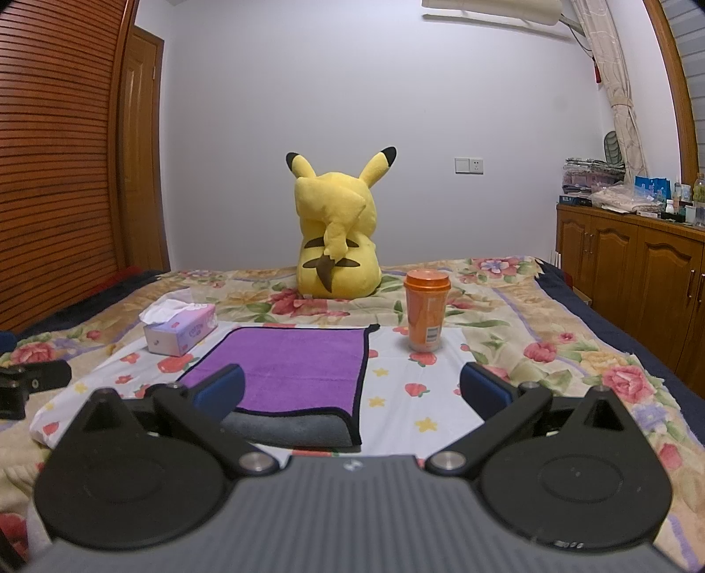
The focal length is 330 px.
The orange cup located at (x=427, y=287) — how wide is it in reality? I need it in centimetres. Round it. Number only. 6
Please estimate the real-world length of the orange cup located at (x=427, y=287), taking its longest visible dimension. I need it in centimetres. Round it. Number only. 14
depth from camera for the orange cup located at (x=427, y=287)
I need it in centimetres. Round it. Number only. 52
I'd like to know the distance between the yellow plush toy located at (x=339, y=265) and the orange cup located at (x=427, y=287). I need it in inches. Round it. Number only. 15
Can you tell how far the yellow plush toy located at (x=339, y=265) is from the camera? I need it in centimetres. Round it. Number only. 86
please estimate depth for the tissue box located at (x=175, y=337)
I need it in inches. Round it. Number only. 21
